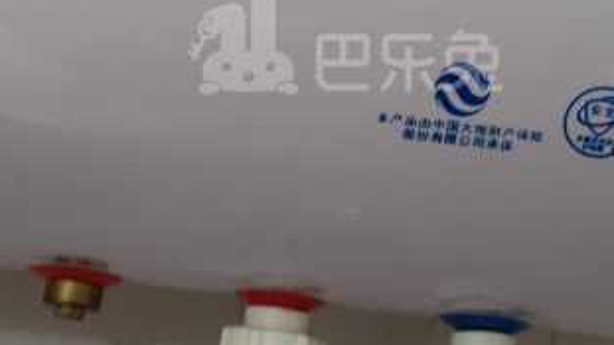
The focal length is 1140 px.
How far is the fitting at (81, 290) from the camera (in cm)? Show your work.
Opposite edges: (41, 279), (119, 279)
Real size: about 3.7 cm
Size in the image = 119 - 41 = 78 px
Depth = focal length * real size / size in the image = 1140 * 3.7 / 78 = 54.1 cm
